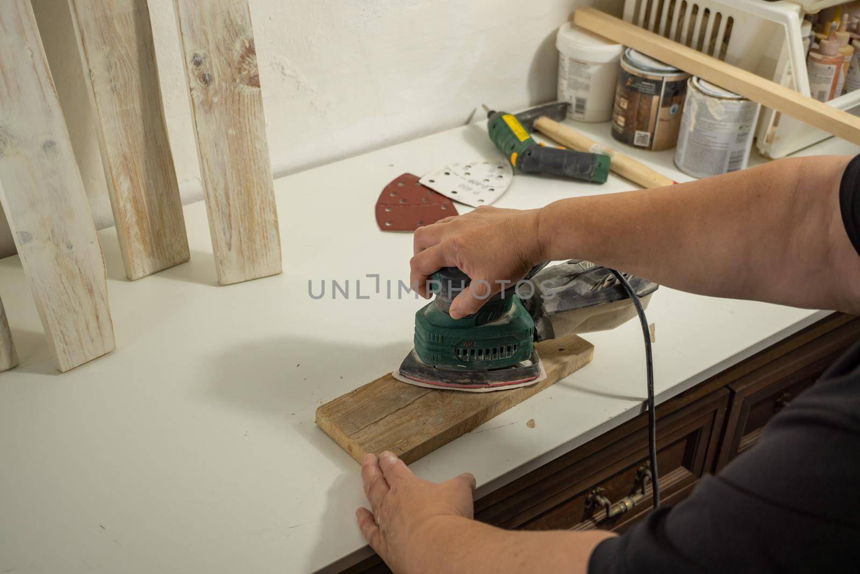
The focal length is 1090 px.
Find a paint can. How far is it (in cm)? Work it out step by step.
Position in the image: (647, 103)
Edges: (647, 56), (647, 149)
Apparent size = 149 - 56 = 93 px
True size ≈ 11.1 cm
Distance from the camera = focal length · true size / apparent size = 1090 · 11.1 / 93 = 130.1 cm
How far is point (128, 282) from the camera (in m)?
1.124
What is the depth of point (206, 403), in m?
0.981
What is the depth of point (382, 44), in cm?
127.9
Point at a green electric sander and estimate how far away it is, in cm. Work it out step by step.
Position in the image: (513, 325)
Edges: (394, 374), (649, 281)
Apparent size = √((649 - 394)² + (374 - 281)²) = 271 px
True size ≈ 24.4 cm
Distance from the camera = focal length · true size / apparent size = 1090 · 24.4 / 271 = 98.1 cm
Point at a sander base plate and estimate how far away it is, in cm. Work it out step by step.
Position in the image: (471, 377)
Edges: (391, 375), (544, 377)
Apparent size = √((544 - 391)² + (377 - 375)²) = 153 px
True size ≈ 13.8 cm
Distance from the camera = focal length · true size / apparent size = 1090 · 13.8 / 153 = 98.3 cm
